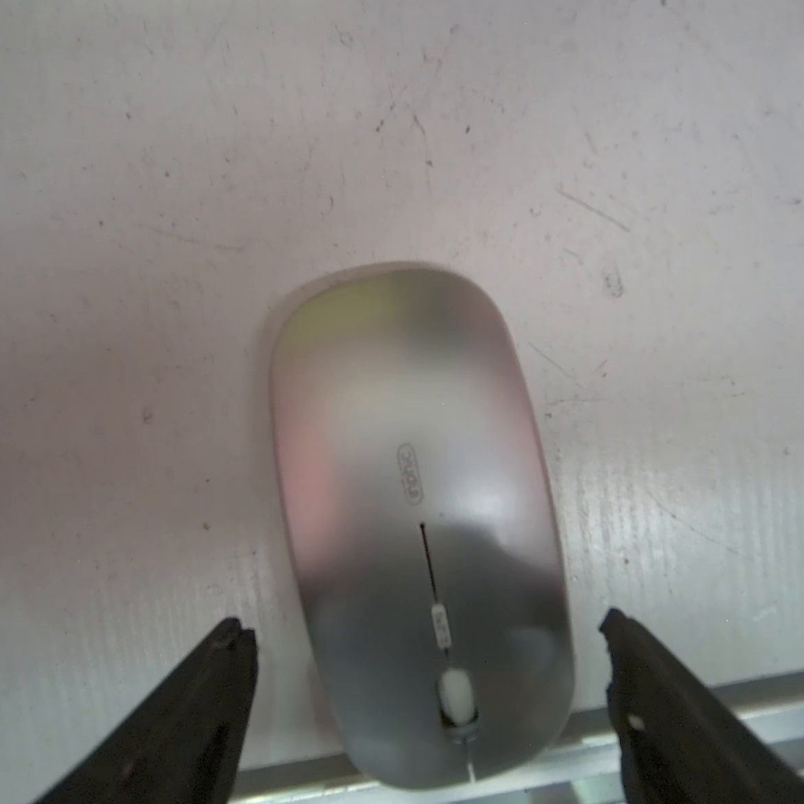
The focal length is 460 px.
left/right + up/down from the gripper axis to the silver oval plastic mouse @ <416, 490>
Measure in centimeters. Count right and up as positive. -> -0.2, 2.7
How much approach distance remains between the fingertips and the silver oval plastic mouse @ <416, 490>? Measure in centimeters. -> 1.3
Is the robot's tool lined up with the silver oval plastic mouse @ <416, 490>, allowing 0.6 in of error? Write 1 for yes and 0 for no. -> 0
